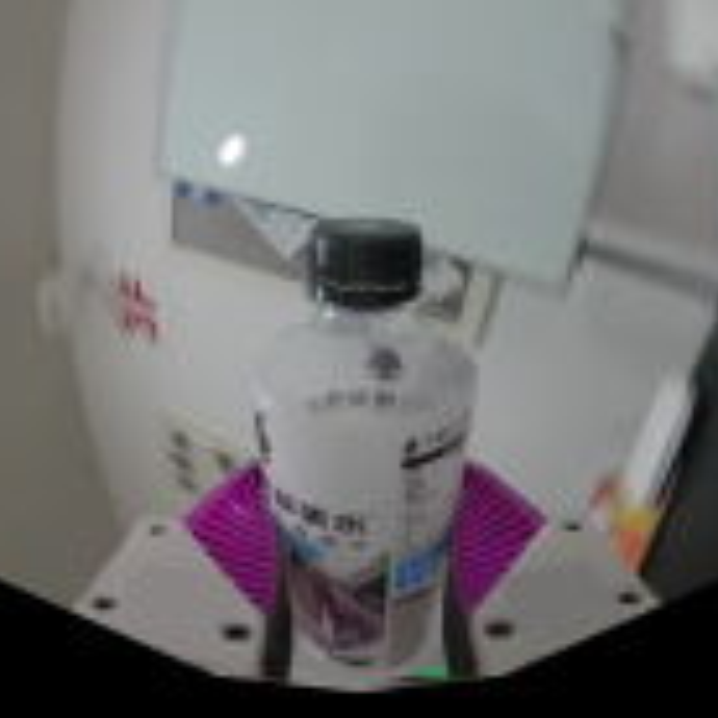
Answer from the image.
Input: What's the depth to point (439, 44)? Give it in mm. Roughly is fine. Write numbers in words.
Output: five hundred eighty millimetres
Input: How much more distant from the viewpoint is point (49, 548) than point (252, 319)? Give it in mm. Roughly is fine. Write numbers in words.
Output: five hundred fifty-eight millimetres
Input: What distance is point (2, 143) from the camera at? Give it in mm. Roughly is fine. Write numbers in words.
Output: one thousand one hundred sixty millimetres
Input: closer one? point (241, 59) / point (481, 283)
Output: point (241, 59)
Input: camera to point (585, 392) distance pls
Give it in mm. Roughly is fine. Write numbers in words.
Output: one thousand two hundred thirty millimetres
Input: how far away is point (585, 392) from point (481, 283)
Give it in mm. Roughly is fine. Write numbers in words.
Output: four hundred seventy-one millimetres
